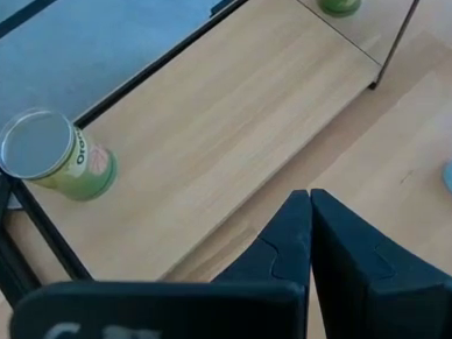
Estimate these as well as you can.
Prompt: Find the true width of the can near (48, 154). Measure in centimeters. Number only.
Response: 6.6

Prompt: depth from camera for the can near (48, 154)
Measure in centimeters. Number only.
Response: 33.7

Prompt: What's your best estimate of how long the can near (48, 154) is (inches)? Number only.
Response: 4.6

